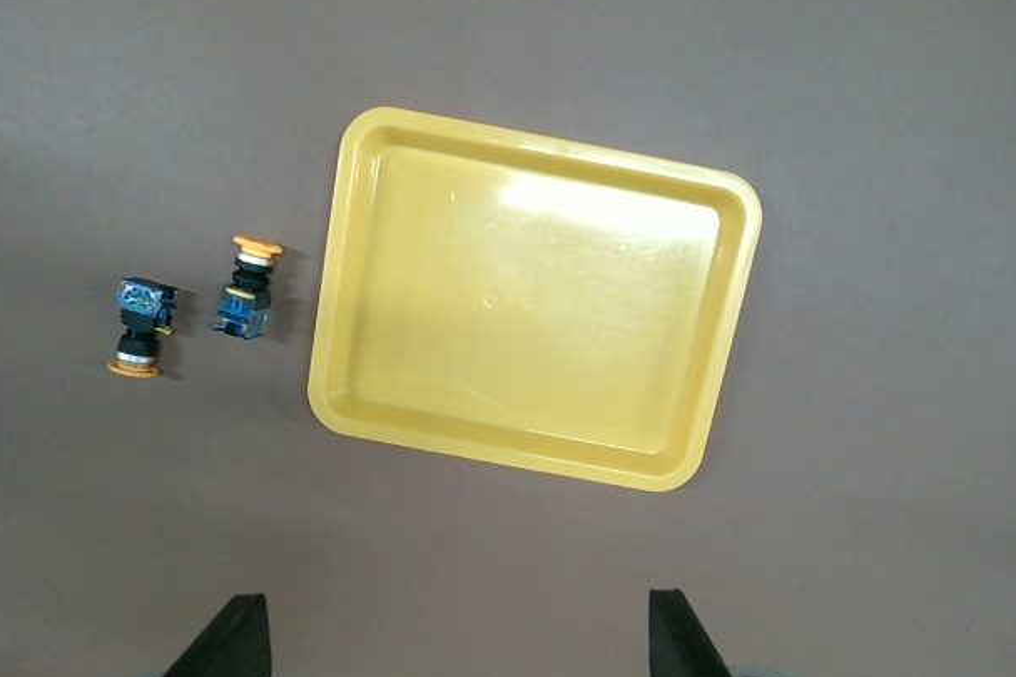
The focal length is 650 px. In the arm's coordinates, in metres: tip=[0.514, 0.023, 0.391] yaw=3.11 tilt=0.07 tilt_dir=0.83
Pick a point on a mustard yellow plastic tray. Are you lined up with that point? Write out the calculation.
Mustard yellow plastic tray: at (540, 298)
Going straight down, the gripper lands at: (507, 358)
Offset right in the picture ≈ 0.027 m
Offset up in the picture ≈ 0.050 m
Picture right, in the arm's axes = (cos(yaw), sin(yaw)) = (cos(3.11), sin(3.11)) = (-1.000, 0.032)
Picture up, in the arm's axes = (-sin(yaw), cos(yaw)) = (-0.032, -1.000)
Move = offset right × picture right + offset up × picture up = 0.027 × (-1.000, 0.032) + 0.050 × (-0.032, -1.000) = (-0.029, -0.049) m
Target = tip + move = (0.514, 0.023) + (-0.029, -0.049) = (0.485, -0.026) m
Distance to move = √((-0.029)² + (-0.049)²) = 0.057 m
Lined up (within 0.02 m)? 0.057 ≥ 0.02, so no
